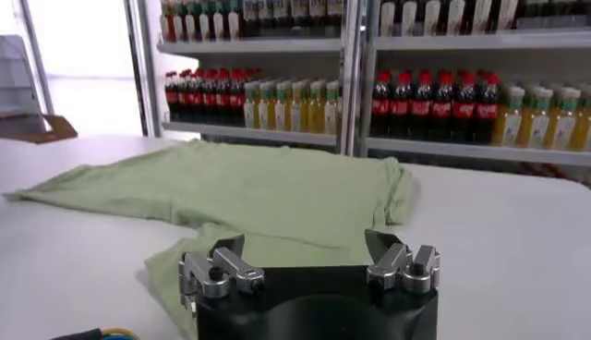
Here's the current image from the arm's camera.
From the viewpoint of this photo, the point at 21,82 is 2567 mm away.
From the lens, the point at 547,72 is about 864 mm away.
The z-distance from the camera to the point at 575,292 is 273 mm.
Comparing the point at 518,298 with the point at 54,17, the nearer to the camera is the point at 518,298.
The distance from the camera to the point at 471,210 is 390 mm.
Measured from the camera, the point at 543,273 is 292 mm away.
